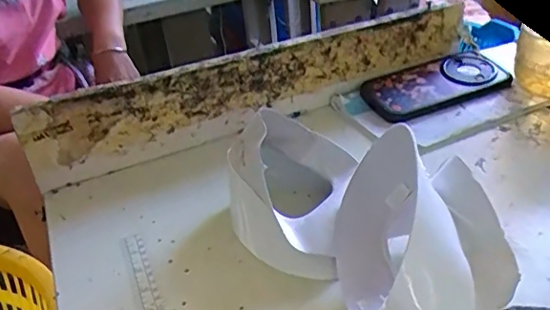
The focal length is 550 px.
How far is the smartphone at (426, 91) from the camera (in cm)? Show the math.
Edge pixels: (369, 106), (500, 66)
Real span across the view ≈ 16.1 cm
Span in pixels = sqrt((500 - 369)^2 + (106 - 66)^2) = 137 px
Distance from the camera = focal length * real span / span in pixels = 550 * 16.1 / 137 = 64.6 cm
